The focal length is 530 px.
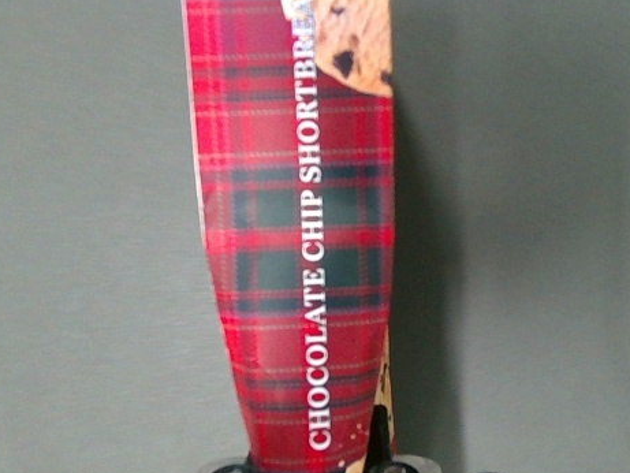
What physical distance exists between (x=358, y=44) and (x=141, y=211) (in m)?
0.133

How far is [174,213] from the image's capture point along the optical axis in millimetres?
209

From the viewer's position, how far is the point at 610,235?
19.6 centimetres

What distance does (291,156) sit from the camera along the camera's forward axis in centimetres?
10.7

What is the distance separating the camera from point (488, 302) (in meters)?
0.203

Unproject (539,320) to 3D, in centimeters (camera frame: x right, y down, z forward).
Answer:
(8.9, 3.3, 20.2)

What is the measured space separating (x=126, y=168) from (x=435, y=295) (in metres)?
0.128

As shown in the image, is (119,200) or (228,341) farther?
(119,200)

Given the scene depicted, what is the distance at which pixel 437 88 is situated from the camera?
19.5cm

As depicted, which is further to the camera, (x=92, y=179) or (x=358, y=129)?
(x=92, y=179)

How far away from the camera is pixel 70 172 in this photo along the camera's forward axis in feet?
0.691

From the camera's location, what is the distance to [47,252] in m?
0.215

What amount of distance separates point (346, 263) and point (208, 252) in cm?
2.9

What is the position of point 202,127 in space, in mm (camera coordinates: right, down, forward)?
(-22, -22, 108)

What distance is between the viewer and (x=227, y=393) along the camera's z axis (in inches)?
8.51

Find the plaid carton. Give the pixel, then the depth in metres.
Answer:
[295,234], 0.108 metres

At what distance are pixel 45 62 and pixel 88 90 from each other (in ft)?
0.059

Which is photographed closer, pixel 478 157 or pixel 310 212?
pixel 310 212
